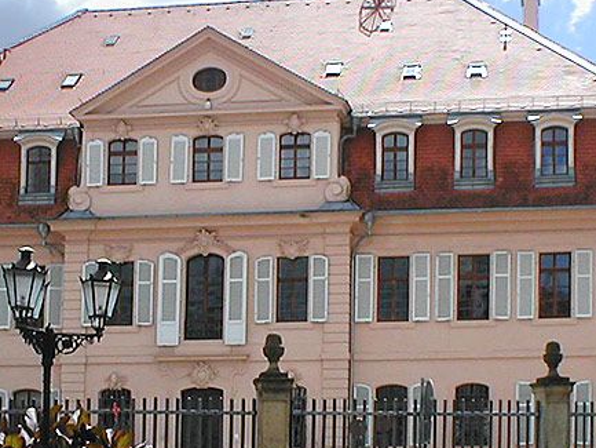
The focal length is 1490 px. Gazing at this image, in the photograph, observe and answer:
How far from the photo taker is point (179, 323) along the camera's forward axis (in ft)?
115

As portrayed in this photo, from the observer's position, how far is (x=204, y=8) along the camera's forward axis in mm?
43048

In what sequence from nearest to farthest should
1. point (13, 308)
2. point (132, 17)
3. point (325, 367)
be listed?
point (13, 308), point (325, 367), point (132, 17)

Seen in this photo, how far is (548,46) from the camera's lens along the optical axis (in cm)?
3818

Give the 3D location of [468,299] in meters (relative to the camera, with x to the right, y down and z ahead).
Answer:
(3.97, 1.76, 34.63)

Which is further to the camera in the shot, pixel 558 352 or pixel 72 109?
pixel 72 109

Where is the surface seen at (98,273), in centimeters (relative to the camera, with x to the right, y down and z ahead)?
(-209, 52, 1551)

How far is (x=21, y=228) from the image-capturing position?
3626cm

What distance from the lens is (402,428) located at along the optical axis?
57.7 feet

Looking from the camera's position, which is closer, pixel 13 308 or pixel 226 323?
pixel 13 308

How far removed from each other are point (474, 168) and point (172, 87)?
739 centimetres

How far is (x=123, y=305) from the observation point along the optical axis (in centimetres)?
3538

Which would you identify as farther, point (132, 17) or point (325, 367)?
point (132, 17)

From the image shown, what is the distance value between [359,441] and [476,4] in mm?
25209

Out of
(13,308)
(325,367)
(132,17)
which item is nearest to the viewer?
(13,308)

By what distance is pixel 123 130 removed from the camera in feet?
117

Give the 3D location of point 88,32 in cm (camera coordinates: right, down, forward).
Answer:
(-602, -551, 4274)

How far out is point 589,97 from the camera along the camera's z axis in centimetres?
3515

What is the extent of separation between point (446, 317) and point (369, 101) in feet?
18.9

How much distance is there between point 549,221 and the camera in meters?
34.2

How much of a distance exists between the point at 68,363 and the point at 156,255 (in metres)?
3.36

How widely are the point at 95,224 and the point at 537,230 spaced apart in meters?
10.4

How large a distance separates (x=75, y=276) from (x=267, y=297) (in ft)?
15.5
